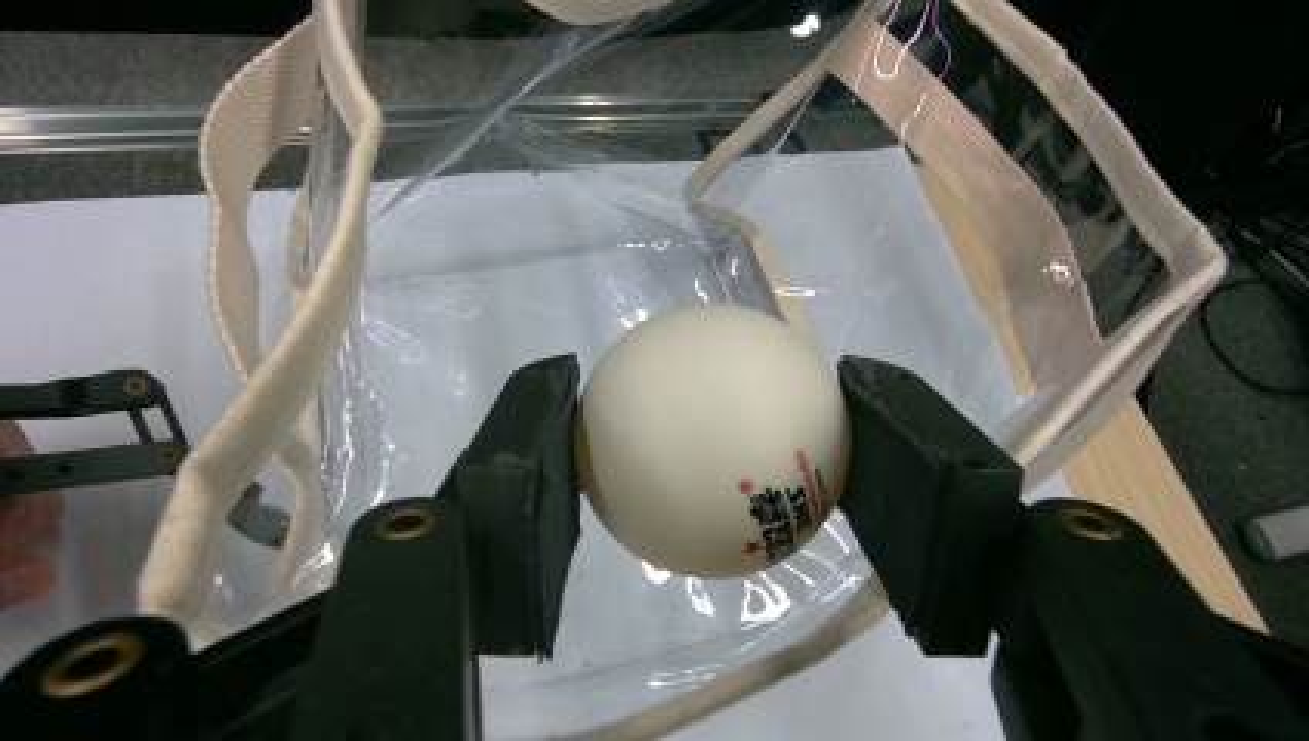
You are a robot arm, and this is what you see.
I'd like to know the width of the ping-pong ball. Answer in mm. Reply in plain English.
35 mm, roughly.
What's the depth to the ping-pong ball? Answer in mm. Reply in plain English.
That's 82 mm.
